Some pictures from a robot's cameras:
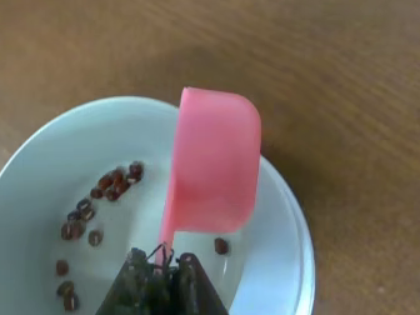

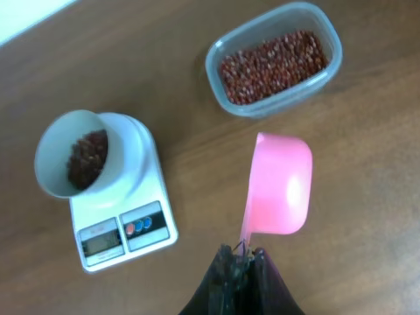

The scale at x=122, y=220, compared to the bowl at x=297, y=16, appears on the left side in the image.
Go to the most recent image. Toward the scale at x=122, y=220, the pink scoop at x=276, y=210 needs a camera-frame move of 19.0cm to the left, 7.1cm down and 30.3cm forward.
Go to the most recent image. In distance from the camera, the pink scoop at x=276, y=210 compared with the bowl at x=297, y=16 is closer.
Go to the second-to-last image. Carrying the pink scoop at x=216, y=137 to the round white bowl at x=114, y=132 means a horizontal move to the left in the frame.
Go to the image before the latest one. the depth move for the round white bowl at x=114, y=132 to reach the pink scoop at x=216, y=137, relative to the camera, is closer
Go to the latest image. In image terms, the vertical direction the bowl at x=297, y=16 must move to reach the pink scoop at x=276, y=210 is down.
